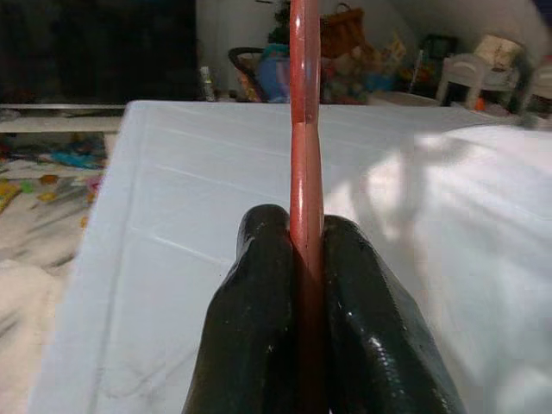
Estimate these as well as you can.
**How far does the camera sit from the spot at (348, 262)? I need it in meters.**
Close to 0.067 meters.

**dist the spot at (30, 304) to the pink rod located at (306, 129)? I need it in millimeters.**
Approximately 1359 millimeters.

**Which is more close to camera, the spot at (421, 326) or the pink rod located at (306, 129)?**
The spot at (421, 326) sits closer.

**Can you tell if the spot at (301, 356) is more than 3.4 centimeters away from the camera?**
Yes

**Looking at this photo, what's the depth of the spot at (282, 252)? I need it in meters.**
Around 0.070 meters.

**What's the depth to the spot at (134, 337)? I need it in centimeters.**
Somewhere near 19.6 centimeters.

